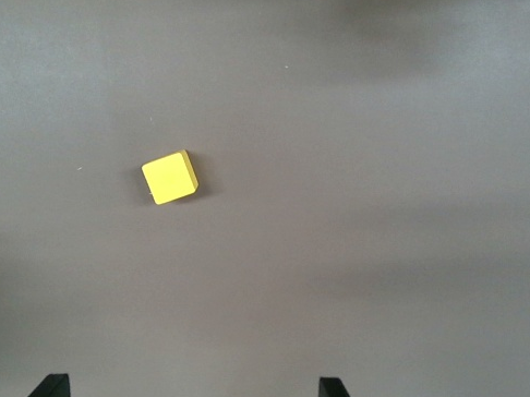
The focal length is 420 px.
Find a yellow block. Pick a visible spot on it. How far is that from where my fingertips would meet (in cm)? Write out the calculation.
Where the fingertips would meet: pixel (198, 387), depth: about 16.4 cm
Yellow block: pixel (170, 177), depth: about 49.0 cm
Ahead = object depth - fingertip depth = 49.0 - 16.4 = 32.6 cm
Right of the fingertips: about -5.4 cm
Down from the fingertips: about -12.6 cm
Distance = sqrt(ahead^2 + right^2 + down^2) = sqrt(32.6^2 + (-5.4)^2 + (-12.6)^2) = 35.4 cm
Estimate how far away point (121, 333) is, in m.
0.598
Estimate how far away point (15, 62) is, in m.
0.504
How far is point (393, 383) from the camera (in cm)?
60.8
